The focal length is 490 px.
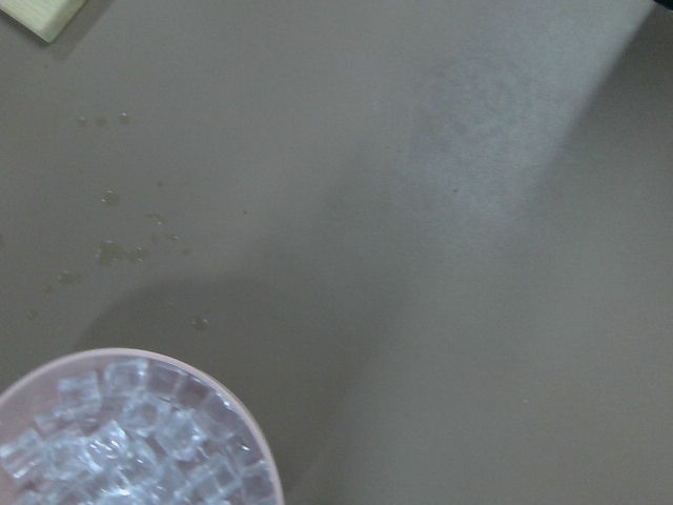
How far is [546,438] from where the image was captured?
36.8 centimetres

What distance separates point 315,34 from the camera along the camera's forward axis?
0.421 m

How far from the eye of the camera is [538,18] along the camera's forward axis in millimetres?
419

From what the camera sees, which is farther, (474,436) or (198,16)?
(198,16)

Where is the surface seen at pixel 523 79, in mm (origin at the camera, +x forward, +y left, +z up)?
(411, -157, 145)

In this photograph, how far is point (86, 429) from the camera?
1.040ft

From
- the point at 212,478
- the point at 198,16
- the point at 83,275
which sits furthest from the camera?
the point at 198,16

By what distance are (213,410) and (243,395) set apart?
0.220ft

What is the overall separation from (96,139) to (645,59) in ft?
1.545

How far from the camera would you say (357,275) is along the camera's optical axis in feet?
1.280

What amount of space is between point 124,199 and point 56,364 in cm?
15.7

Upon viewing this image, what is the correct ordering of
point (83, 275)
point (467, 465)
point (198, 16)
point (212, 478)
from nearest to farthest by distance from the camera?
point (212, 478) → point (467, 465) → point (83, 275) → point (198, 16)

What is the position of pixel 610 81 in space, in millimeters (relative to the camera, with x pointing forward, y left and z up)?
(409, -230, 143)

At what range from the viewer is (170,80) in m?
0.418

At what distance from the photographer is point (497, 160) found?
1.317 ft

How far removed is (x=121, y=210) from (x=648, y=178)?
0.433m

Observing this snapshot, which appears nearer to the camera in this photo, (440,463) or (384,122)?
(440,463)

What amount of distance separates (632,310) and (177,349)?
360 millimetres

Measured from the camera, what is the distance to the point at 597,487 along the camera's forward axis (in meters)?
0.362

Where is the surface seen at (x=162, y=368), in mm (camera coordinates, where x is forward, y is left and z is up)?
(317, 114, -77)

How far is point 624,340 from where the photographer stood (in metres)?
0.378

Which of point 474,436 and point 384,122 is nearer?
point 474,436

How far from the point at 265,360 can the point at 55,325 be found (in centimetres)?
17.1
